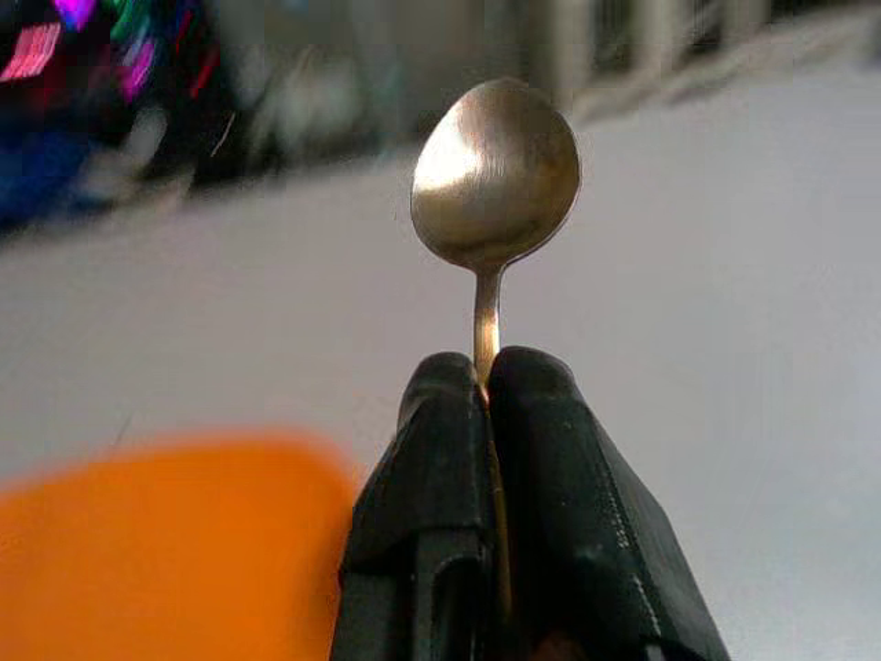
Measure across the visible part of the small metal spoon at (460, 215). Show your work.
Real size ≈ 3.2 cm
Endpoints: (412, 192), (535, 251)
Size in the image = sqrt((535 - 412)^2 + (251 - 192)^2) = 136 px
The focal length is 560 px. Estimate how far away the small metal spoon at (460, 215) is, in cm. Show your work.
Distance from the camera = focal length * real size / size in the image = 560 * 3.2 / 136 = 13.2 cm
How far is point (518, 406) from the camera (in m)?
0.076
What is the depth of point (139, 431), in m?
0.274
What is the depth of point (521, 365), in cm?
8.7
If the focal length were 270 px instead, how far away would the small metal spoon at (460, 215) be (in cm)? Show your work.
Distance from the camera = focal length * real size / size in the image = 270 * 3.2 / 136 = 6.4 cm
